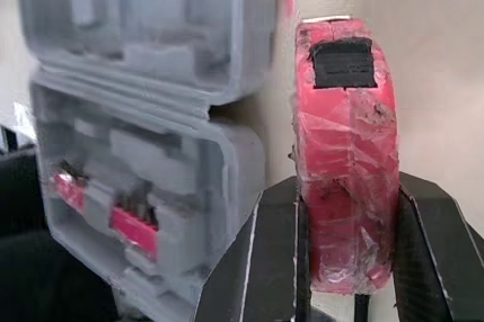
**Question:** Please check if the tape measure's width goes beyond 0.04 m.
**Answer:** No.

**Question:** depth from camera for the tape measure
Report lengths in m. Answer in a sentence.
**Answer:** Its depth is about 0.076 m.

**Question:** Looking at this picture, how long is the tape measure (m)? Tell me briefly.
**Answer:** 0.057 m, roughly.

